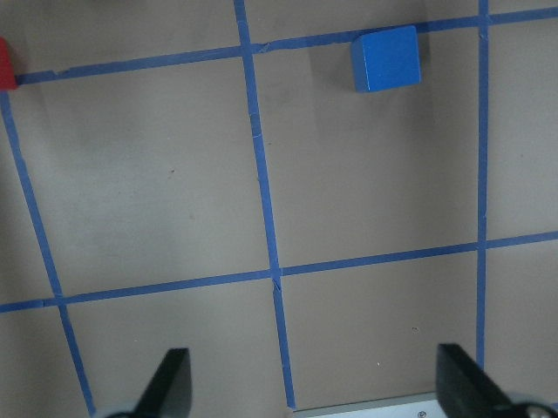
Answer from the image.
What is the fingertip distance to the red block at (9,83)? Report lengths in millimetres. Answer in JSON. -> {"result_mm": 398}
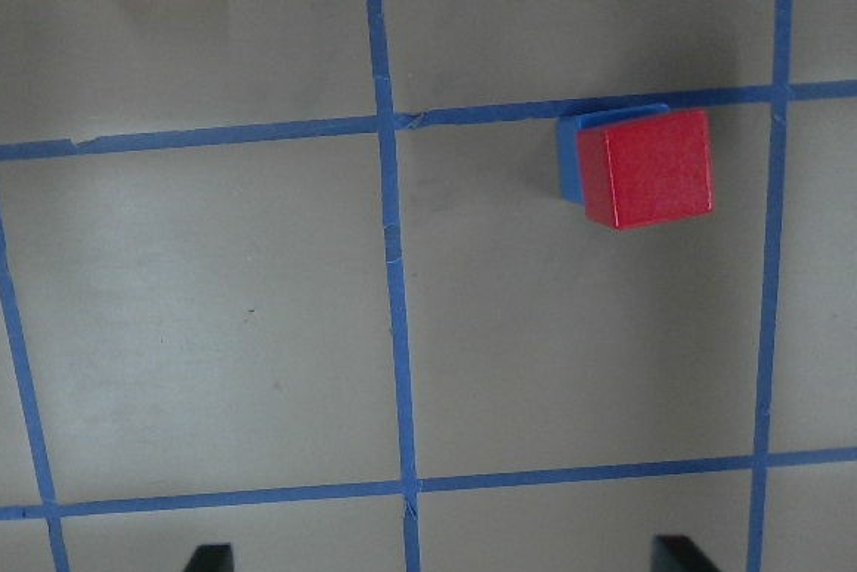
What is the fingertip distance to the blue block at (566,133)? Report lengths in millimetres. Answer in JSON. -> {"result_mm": 294}
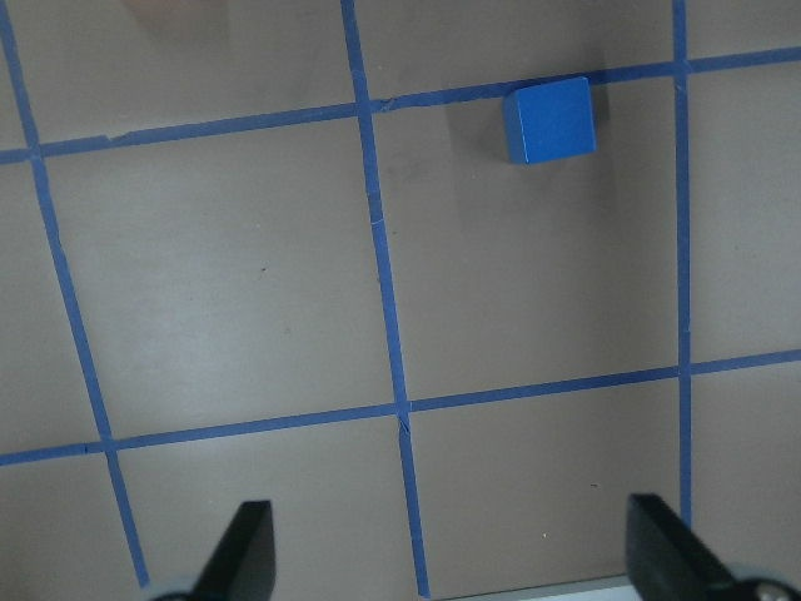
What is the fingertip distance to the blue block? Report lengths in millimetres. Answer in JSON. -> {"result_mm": 303}
